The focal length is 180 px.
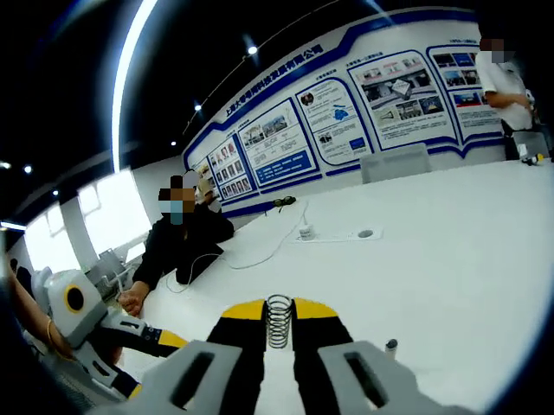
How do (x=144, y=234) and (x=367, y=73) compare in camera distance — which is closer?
(x=367, y=73)

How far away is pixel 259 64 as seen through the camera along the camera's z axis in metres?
1.995

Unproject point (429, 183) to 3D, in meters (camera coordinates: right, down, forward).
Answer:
(0.599, -0.122, 0.541)

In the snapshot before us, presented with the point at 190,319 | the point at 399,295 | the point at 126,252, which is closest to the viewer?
the point at 399,295

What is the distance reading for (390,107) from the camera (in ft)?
4.670

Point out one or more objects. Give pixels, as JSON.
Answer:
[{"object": "held spring", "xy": [277, 321]}]

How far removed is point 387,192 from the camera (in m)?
0.659

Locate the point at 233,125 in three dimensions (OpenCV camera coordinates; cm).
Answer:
(-81.6, -153.7, 283.5)

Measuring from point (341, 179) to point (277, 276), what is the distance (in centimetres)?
201.5

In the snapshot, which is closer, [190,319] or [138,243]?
[190,319]

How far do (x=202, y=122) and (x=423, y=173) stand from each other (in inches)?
154.92

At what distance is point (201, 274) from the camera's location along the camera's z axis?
54.5 cm

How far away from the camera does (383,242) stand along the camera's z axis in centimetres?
35.6

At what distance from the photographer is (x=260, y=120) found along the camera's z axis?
8.156 feet

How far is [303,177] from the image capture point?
2.492 metres

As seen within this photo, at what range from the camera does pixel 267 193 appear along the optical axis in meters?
3.035

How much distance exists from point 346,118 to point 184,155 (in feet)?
13.562

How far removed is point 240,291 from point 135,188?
15.445ft
